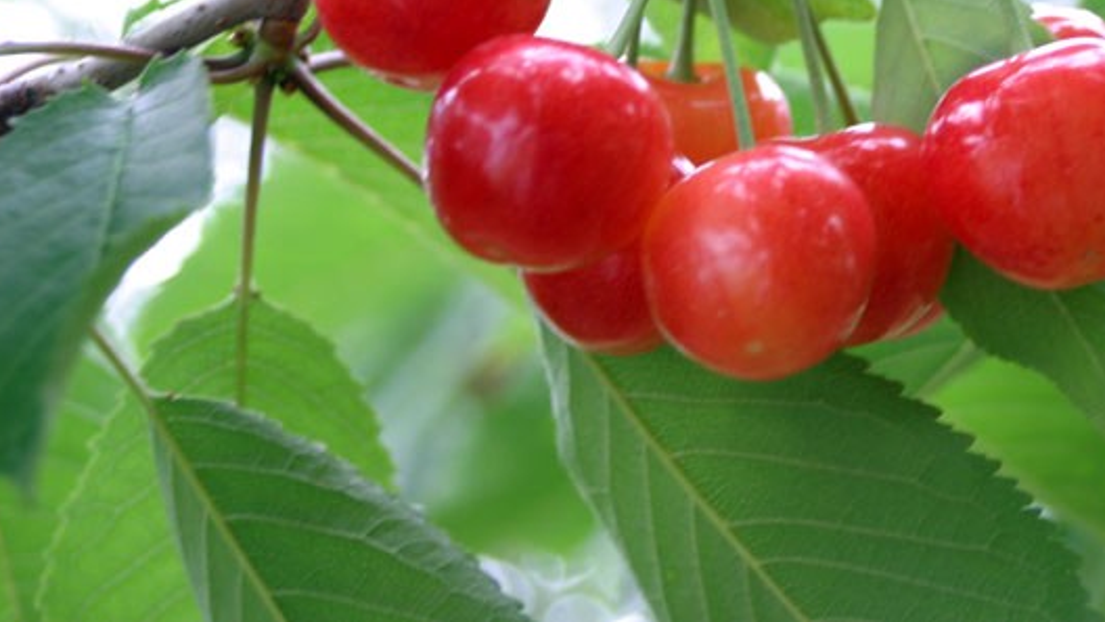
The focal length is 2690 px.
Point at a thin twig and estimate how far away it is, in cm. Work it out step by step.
Position in the image: (352, 122)
Opposite edges: (287, 68), (421, 183)
Span in the image = sqrt((421 - 287)**2 + (183 - 68)**2) = 177 px
True span ~ 1.8 cm
Distance = focal length * true span / span in the image = 2690 * 1.8 / 177 = 27.4 cm
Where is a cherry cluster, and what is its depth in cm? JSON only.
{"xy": [681, 170], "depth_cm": 24.8}
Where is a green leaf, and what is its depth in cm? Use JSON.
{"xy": [55, 250], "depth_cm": 21.0}
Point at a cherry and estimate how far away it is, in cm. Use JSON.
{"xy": [1060, 162], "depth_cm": 23.0}
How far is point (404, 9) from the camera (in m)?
0.235
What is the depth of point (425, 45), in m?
0.237
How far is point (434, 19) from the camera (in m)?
0.236
